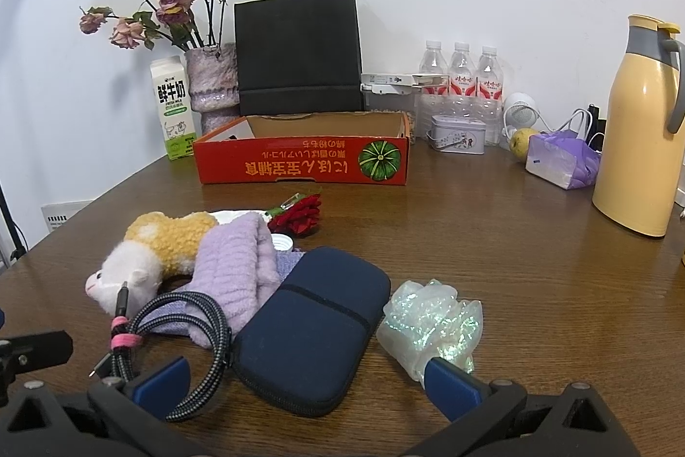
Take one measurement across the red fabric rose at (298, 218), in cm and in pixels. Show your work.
Physical span ≈ 3.2 cm
Edges: (290, 206), (307, 232)
Span in the image = √((307 - 290)² + (232 - 206)²) = 31 px
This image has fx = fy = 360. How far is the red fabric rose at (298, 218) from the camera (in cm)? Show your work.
Depth = focal length × physical span / span in the image = 360 × 3.2 / 31 = 37.2 cm
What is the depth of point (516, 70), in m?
0.611
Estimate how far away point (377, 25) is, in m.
0.638
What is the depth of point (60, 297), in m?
0.324
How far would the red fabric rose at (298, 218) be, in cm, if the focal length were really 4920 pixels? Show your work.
Depth = focal length × physical span / span in the image = 4920 × 3.2 / 31 = 507.9 cm
